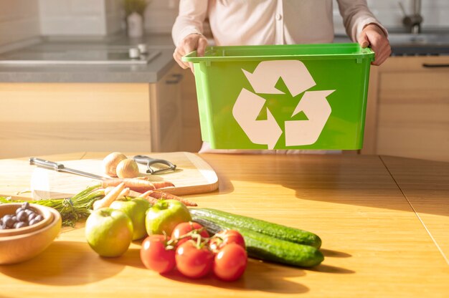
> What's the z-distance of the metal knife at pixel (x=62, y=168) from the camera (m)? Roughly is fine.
2.1 m
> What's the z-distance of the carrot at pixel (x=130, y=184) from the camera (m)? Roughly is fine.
2.0 m
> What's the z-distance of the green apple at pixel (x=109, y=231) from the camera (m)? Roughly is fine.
1.7 m
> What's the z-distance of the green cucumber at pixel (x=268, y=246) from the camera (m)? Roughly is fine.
1.7 m
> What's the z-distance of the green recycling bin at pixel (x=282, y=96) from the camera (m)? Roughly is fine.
1.9 m
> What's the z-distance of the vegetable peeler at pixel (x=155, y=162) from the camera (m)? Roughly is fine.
2.2 m
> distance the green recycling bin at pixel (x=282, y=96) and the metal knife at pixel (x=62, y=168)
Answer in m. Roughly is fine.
0.5 m
